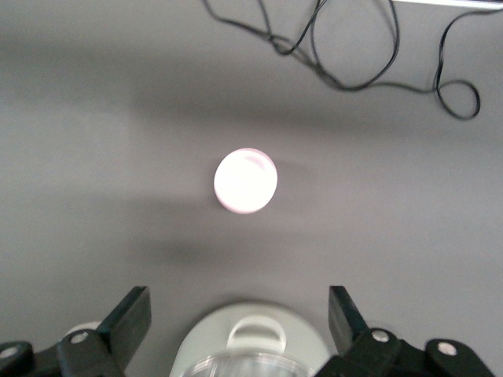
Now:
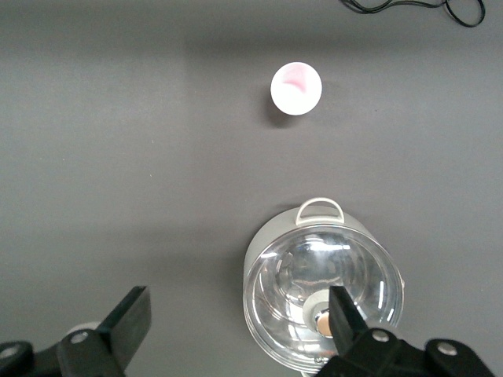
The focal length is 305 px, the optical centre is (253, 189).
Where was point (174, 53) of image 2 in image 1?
[119, 111]
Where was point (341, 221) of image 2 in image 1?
[281, 347]
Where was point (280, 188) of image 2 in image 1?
[227, 276]
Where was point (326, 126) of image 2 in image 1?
[286, 213]
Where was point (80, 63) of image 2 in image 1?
[10, 109]
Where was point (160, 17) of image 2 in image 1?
[107, 69]
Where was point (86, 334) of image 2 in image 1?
on the gripper
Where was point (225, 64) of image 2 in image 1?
[177, 129]
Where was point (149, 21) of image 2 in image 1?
[94, 71]
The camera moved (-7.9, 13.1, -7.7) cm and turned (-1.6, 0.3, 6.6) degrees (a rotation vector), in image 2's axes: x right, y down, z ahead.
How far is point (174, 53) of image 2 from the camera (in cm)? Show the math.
Match in image 1: (119, 111)
Lens distortion: small
Without the rotation = (119, 111) rotated by (1.6, -0.3, -6.6) degrees = (108, 118)
Disparity in x = 108 - 174 = -66 px
Pixels from centre = 108 - 253 = -145 px
Depth = (focal length × move right - pixels from centre × move ahead) / disparity = (305 × (-7.9) - (-145) × (-7.7)) / (-66) = (-2409.5 - 1116.5) / (-66) = -3526 / (-66) = 53.4 cm
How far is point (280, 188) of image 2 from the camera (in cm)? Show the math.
Match in image 1: (227, 276)
Lens distortion: small
Without the rotation = (227, 276) rotated by (1.6, -0.3, -6.6) degrees = (235, 269)
Disparity in y = 269 - 188 = 81 px
Pixels from centre = 269 - 189 = 80 px
Depth = (focal length × move down - pixels from centre × move ahead) / disparity = (305 × 13.1 - 80 × (-7.7)) / 81 = (3995.5 - (-616)) / 81 = 4611.5 / 81 = 56.9 cm
